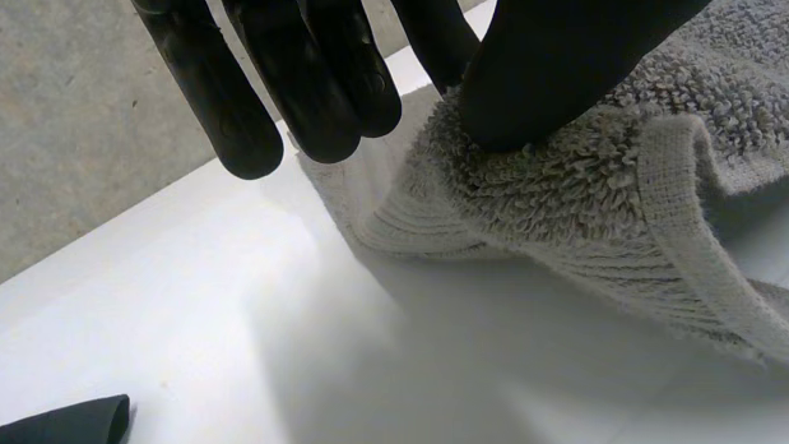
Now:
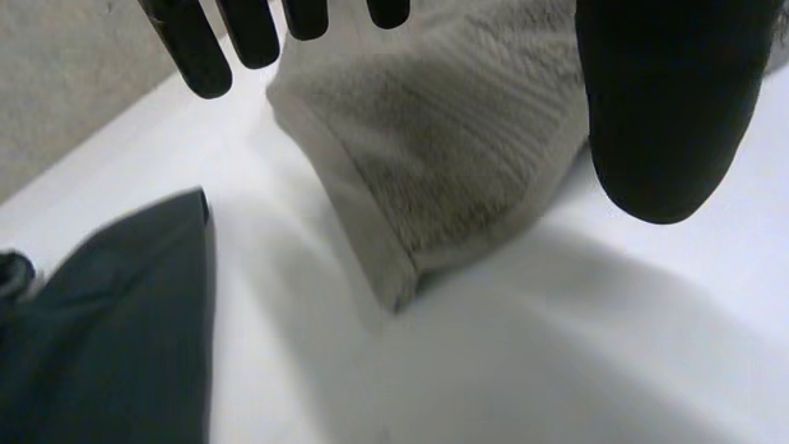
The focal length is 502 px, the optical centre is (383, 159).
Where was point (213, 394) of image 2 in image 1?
out of view
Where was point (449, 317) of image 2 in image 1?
out of view
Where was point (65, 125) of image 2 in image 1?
[69, 216]
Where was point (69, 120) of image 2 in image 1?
[74, 211]
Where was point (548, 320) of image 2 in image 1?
out of view
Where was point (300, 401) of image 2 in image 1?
out of view
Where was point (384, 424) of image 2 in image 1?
out of view
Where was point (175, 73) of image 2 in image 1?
[190, 172]
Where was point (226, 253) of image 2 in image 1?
out of view
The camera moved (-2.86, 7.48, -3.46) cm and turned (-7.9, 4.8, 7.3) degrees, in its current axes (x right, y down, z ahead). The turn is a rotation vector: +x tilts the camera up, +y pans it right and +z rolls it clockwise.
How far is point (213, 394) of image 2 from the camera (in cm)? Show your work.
Match in image 1: out of view, so can't triangulate
Estimated depth ≈ 16.8 cm
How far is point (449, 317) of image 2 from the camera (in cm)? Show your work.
Match in image 1: out of view, so can't triangulate
Estimated depth ≈ 14.5 cm
